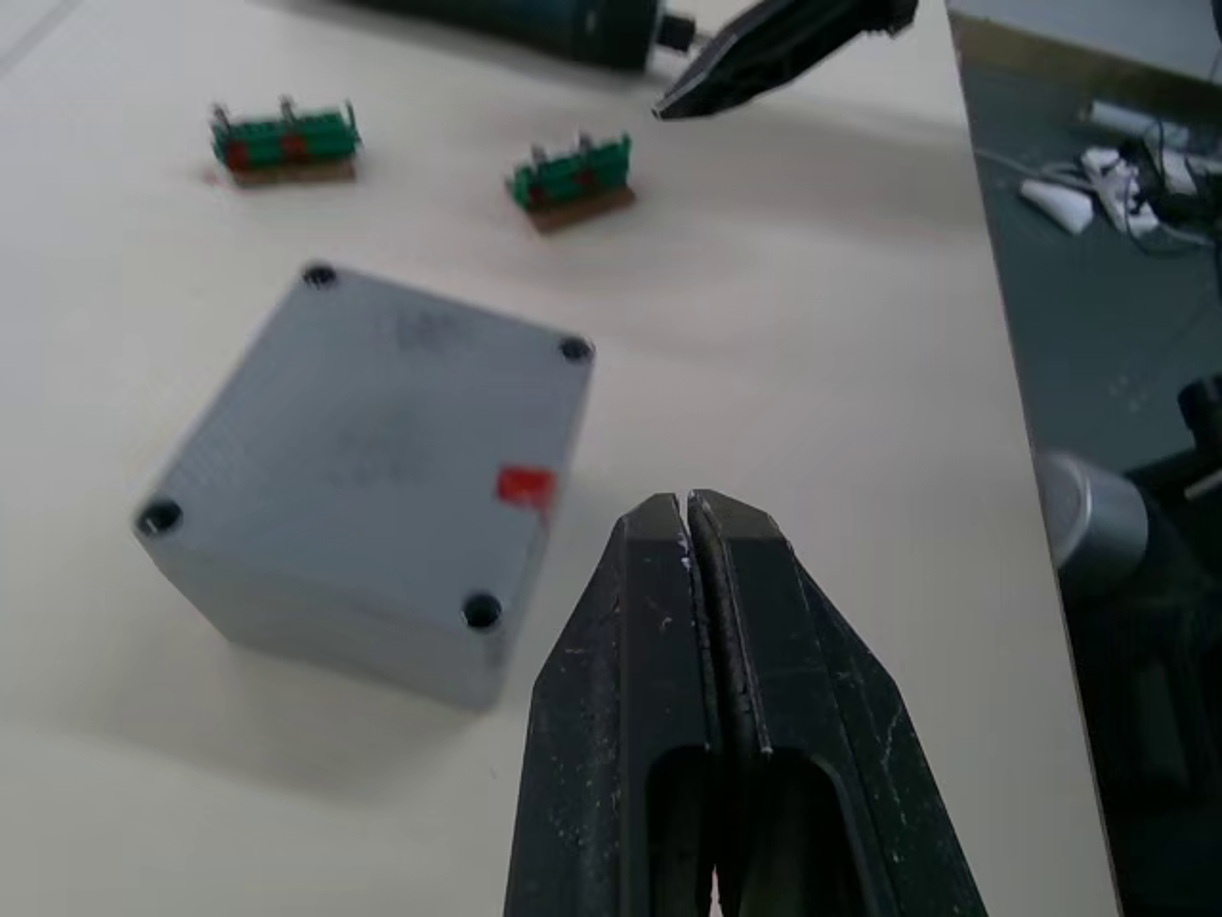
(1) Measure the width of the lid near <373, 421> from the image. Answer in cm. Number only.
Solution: 7.0
